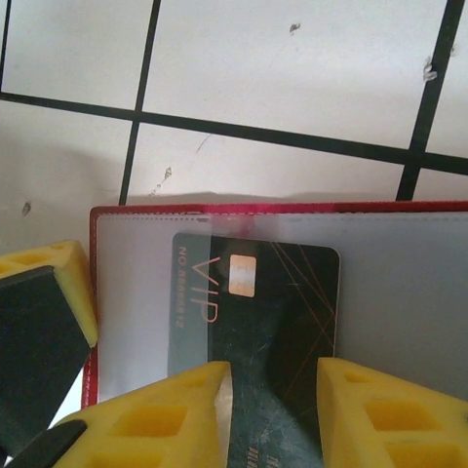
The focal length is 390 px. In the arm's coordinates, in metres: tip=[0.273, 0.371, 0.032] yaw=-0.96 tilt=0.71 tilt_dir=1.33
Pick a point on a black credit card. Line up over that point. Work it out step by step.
Black credit card: pixel (265, 303)
Going straight down, the gripper lands at: (294, 368)
Error right in the image: about -0.009 m
Error up in the image: about 0.017 m
Image right, in the arm's axes = (cos(yaw), sin(yaw)) = (cos(-0.96), sin(-0.96)) = (0.574, -0.819)
Image up, in the arm's axes = (-sin(yaw), cos(yaw)) = (0.819, 0.574)
Move = error right * image right + error up * image up = -0.009 * (0.574, -0.819) + 0.017 * (0.819, 0.574) = (0.009, 0.017) m
Goal = tip + move = (0.273, 0.371) + (0.009, 0.017) = (0.282, 0.388) m
Distance to move = sqrt(0.009^2 + 0.017^2) = 0.019 m
Lined up before moving (within 0.02 m)? 0.019 < 0.02, so yes
